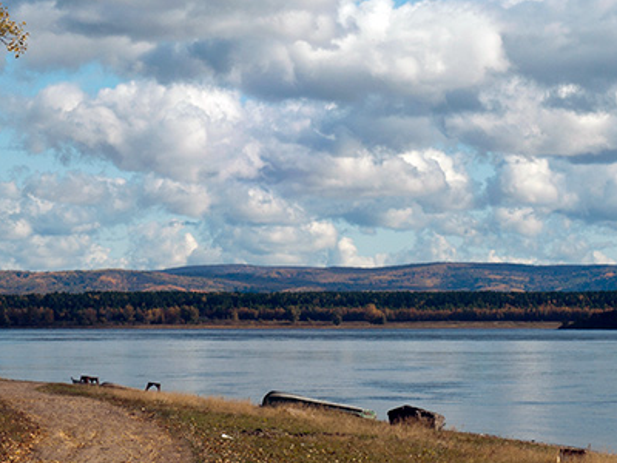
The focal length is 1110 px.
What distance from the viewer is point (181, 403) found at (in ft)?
155

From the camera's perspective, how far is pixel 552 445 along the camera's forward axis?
4585 centimetres

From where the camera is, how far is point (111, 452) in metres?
29.6

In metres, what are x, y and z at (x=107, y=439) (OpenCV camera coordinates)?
(-5.76, 5.92, 32.72)

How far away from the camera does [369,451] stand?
33.3 m

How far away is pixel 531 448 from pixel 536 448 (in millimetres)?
453

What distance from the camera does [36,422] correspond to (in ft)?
121

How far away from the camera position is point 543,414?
67.4m

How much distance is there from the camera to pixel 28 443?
3107 cm

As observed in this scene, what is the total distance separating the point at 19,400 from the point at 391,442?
15754 mm

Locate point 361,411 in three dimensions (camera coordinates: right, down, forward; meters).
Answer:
(2.44, 8.06, 50.83)

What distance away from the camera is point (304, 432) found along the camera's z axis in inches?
1473

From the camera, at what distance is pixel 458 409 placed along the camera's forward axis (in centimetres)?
6902

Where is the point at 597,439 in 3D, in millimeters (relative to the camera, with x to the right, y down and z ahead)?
(14399, 10256, 55551)
